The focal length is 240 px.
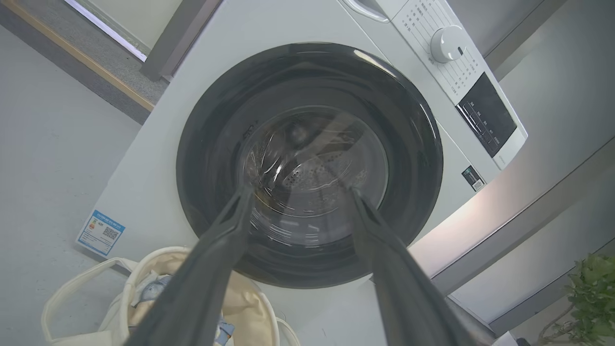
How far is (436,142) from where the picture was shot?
1.320 feet

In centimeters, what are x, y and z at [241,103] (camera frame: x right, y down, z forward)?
(-10.1, -10.3, 38.4)

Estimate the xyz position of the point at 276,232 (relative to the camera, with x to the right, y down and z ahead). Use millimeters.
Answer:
(-61, 141, 518)

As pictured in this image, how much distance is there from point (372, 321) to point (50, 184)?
1376mm

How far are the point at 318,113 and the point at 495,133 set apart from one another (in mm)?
348

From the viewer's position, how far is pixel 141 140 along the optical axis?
0.415 m

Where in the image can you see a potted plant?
(596, 288)

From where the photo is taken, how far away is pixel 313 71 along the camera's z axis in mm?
358

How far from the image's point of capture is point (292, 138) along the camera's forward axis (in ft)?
1.553

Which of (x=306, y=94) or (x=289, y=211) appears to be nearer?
(x=306, y=94)

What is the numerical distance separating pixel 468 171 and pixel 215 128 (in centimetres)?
49.5

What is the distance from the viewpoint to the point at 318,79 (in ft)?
1.211

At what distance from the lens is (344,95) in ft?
1.267

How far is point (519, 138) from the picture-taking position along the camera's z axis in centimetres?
46.0

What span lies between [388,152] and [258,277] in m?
0.378

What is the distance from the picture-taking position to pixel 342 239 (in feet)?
1.701
